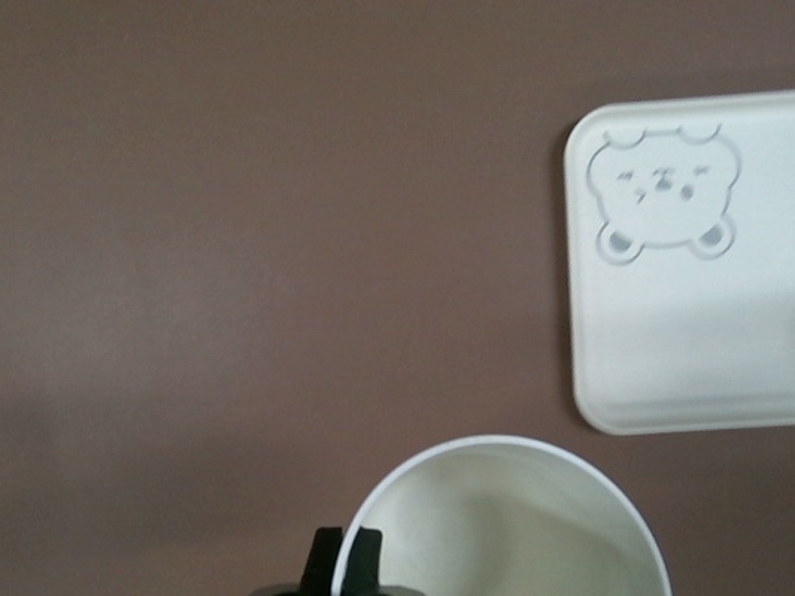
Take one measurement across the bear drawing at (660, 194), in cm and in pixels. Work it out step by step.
True span ~ 9.1 cm
Endpoints: (597, 198), (729, 191)
Span in the image = sqrt((729 - 597)**2 + (198 - 191)**2) = 132 px
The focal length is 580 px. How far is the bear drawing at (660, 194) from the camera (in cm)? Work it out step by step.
Depth = focal length * true span / span in the image = 580 * 9.1 / 132 = 40.0 cm
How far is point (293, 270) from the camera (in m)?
0.410
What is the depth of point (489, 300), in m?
0.406
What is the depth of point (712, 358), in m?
0.399
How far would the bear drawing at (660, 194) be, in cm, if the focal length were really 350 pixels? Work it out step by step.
Depth = focal length * true span / span in the image = 350 * 9.1 / 132 = 24.1 cm
